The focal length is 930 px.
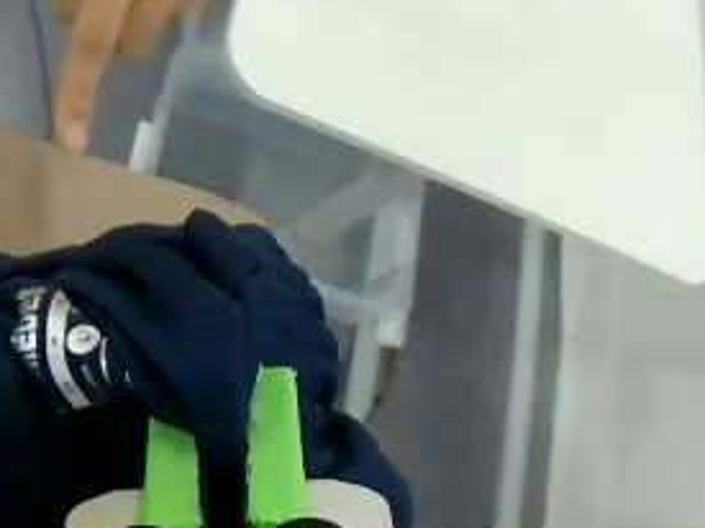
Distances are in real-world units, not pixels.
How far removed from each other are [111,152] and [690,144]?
1.016 meters

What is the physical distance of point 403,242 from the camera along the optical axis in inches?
68.93

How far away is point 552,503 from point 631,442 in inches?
9.15

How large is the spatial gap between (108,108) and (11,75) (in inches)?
7.46

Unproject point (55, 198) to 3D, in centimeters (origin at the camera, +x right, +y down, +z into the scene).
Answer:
(-21.3, -4.6, 64.6)

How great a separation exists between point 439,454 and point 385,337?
0.257 m

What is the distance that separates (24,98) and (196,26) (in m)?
0.340

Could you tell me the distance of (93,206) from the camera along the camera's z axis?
66.1cm

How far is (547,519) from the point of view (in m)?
1.784

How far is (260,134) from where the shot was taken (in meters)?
1.768

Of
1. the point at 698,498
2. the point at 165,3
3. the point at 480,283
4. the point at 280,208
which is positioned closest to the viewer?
the point at 165,3

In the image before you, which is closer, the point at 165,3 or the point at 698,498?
the point at 165,3

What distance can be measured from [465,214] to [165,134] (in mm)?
672

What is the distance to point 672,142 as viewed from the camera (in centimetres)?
101.8

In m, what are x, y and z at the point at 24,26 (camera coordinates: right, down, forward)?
(-0.601, -0.433, 1.604)

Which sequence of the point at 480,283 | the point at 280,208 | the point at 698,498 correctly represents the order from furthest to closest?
the point at 480,283, the point at 280,208, the point at 698,498

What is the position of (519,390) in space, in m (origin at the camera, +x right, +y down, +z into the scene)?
(0.347, 0.265, 1.913)

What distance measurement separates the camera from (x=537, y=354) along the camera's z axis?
193.4 cm

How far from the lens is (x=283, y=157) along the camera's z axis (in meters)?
1.788

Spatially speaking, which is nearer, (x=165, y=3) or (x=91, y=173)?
(x=165, y=3)

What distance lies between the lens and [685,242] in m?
0.982

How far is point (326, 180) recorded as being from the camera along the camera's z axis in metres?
1.827
